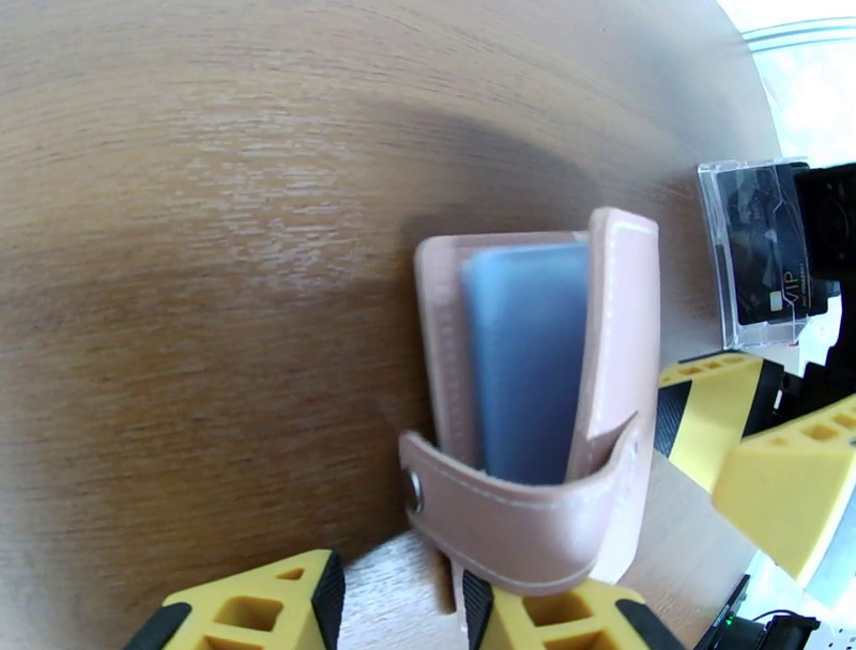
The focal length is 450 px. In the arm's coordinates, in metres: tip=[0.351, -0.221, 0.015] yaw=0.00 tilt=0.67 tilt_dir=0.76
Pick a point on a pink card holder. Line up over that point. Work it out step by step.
Pink card holder: at (533, 540)
Going straight down, the gripper lands at: (401, 543)
Gap right in the picture ≈ -0.001 m
Gap up in the picture ≈ 0.019 m
Picture right, in the arm's axes = (cos(yaw), sin(yaw)) = (cos(0.00), sin(0.00)) = (1.000, 0.000)
Picture up, in the arm's axes = (-sin(yaw), cos(yaw)) = (0.000, 1.000)
Move = gap right × picture right + gap up × picture up = -0.001 × (1.000, 0.000) + 0.019 × (0.000, 1.000) = (-0.001, 0.019) m
Goal = tip + move = (0.351, -0.221) + (-0.001, 0.019) = (0.350, -0.202) m
Distance to move = √((-0.001)² + 0.019²) = 0.019 m
Lined up before the move (within 0.02 m)? 0.019 < 0.02, so yes
